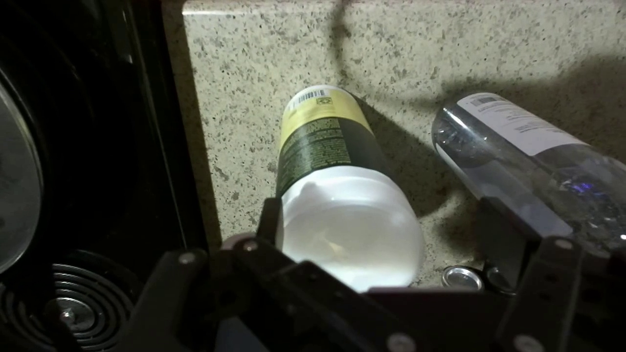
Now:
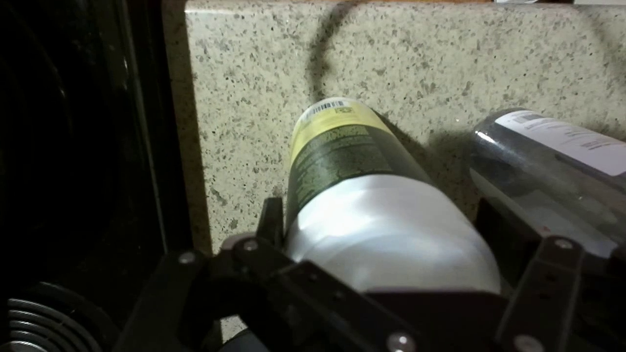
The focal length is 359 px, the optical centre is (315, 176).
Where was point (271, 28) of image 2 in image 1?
[259, 26]
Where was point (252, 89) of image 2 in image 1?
[245, 79]
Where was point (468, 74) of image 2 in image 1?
[435, 60]
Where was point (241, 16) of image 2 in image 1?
[233, 16]
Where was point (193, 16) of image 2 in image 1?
[190, 17]
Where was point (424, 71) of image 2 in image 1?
[396, 59]
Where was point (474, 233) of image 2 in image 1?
[404, 208]
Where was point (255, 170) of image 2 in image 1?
[251, 149]
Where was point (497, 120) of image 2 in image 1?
[458, 102]
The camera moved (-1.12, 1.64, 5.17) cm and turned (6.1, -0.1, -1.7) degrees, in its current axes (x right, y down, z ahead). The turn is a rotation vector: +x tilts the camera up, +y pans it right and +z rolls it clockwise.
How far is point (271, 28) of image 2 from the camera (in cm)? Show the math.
In image 1: (259, 26)
Lens distortion: small
With the camera's turn undone = (259, 26) rotated by (-6.1, 0.1, 1.7) degrees = (265, 68)
Parallax in y = 68 - 28 = 40 px
Pixels from centre = 68 - 176 = -108 px
Depth = (focal length · move down - pixels from centre · move ahead) / parallax = (359 · 1.64 - (-108) · 5.17) / 40 = (588.76 - (-558.36)) / 40 = 1147.12 / 40 = 28.7 cm
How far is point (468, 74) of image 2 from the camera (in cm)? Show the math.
In image 1: (435, 60)
Lens distortion: small
With the camera's turn undone = (435, 60) rotated by (-6.1, 0.1, 1.7) degrees = (435, 104)
Parallax in x = 435 - 468 = -33 px
Pixels from centre = 435 - 315 = 120 px
Depth = (focal length · move right - pixels from centre · move ahead) / parallax = (359 · (-1.12) - 120 · 5.17) / (-33) = (-402.08 - 620.4) / (-33) = -1022.48 / (-33) = 31.0 cm
